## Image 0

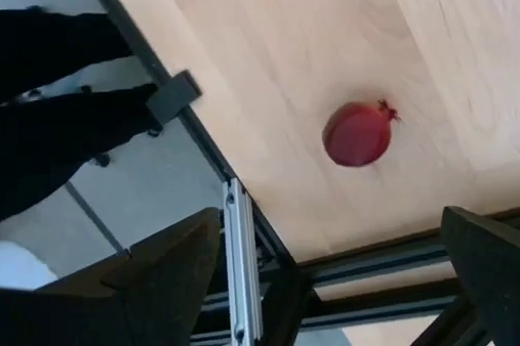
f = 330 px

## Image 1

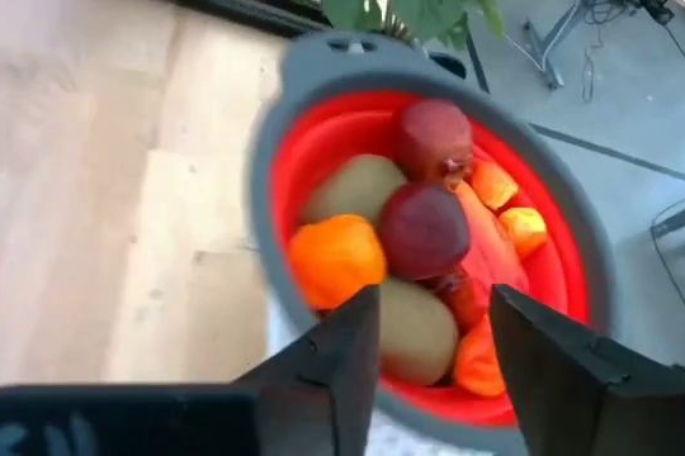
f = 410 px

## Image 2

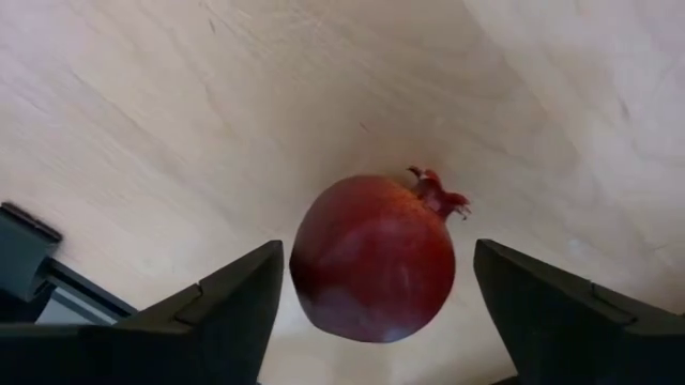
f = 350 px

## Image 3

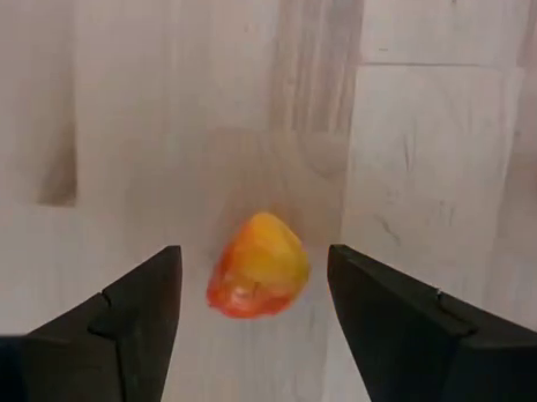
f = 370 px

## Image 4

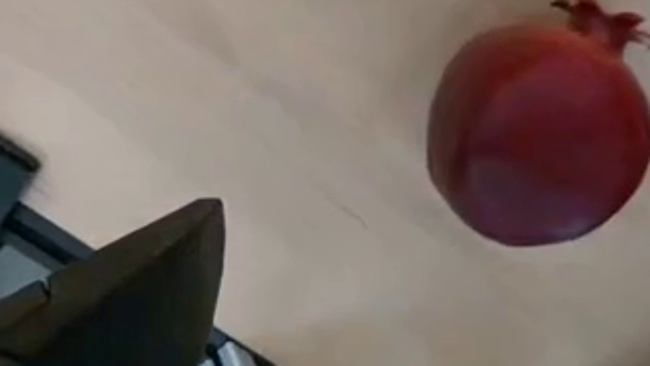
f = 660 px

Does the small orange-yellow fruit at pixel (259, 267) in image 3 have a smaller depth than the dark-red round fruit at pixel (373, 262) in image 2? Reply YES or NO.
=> NO.
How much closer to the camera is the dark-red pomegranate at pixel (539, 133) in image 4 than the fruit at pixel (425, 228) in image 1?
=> 0.059 m.
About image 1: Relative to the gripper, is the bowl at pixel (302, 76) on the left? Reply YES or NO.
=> YES.
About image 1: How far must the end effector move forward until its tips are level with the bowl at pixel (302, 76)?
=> 0.100 m.
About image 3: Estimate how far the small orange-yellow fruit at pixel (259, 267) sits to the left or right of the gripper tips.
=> 0.001 m to the right.
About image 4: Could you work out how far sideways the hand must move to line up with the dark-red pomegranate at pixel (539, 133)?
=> 0.019 m to the right.
